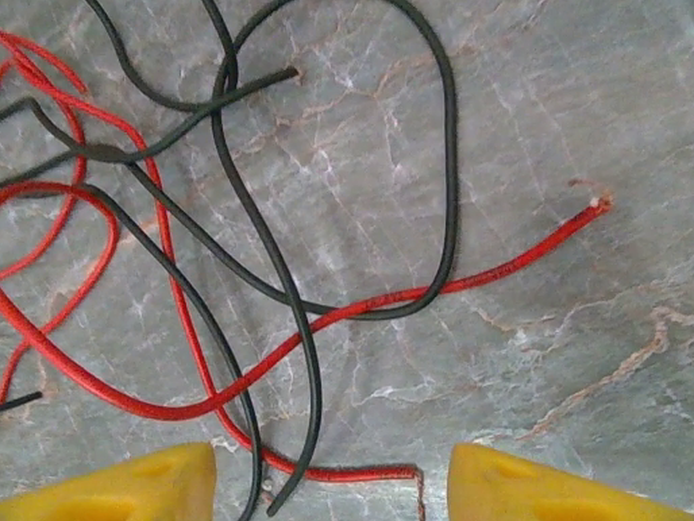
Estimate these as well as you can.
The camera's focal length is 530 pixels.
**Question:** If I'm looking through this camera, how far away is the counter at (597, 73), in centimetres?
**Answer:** 13.7 centimetres

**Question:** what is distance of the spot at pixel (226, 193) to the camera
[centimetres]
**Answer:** 18.0 centimetres

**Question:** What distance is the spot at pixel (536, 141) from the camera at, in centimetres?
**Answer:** 14.3 centimetres

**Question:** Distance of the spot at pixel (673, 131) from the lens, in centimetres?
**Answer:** 13.1 centimetres

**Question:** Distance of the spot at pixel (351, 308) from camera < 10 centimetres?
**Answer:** No

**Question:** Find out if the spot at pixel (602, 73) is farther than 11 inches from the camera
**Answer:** No

